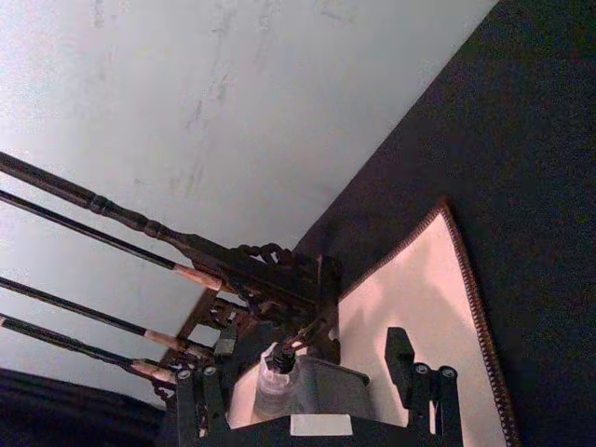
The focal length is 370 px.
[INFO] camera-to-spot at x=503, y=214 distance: 0.192 meters
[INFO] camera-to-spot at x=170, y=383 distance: 0.421 meters
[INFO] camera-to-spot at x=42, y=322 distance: 0.743 meters
